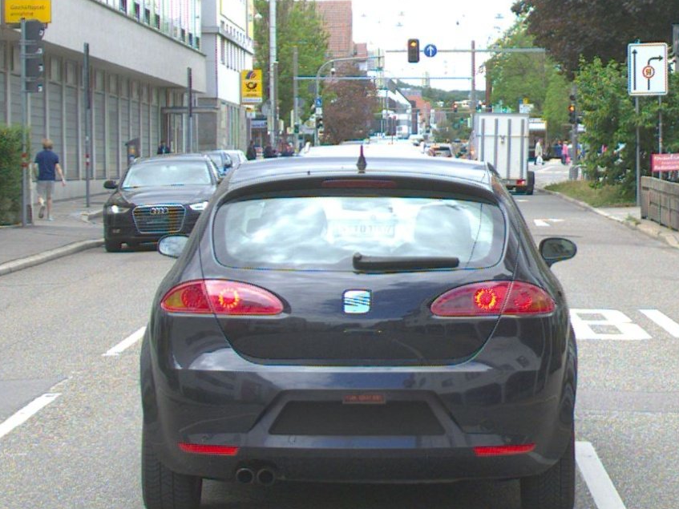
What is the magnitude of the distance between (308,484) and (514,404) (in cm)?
81

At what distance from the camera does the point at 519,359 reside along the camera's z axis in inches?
399

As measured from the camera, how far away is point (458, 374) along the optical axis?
10.1m

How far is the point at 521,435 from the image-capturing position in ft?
33.0

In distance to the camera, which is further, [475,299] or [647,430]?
[647,430]

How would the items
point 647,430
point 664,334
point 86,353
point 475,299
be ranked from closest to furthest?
point 475,299 → point 647,430 → point 86,353 → point 664,334

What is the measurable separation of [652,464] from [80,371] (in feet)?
20.8

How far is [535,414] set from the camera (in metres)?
10.2

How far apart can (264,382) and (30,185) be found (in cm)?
3927

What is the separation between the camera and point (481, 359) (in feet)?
33.3

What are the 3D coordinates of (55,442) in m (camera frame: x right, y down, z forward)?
(-1.43, 0.95, 13.99)

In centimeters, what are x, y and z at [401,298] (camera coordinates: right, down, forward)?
(23, 16, 1022)

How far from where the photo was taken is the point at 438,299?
400 inches

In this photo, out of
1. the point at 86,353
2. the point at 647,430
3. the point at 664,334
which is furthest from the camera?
the point at 664,334

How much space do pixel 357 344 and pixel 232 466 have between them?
0.64m

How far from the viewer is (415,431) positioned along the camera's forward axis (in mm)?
10075

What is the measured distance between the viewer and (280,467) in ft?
32.9

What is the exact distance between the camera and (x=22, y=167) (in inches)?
1931

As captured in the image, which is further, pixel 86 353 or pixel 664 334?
pixel 664 334

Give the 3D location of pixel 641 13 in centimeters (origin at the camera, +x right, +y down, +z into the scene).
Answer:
(767, -608, 6933)

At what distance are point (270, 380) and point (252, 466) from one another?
323 millimetres

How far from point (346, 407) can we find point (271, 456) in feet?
1.07

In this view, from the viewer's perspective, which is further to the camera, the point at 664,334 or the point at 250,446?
the point at 664,334
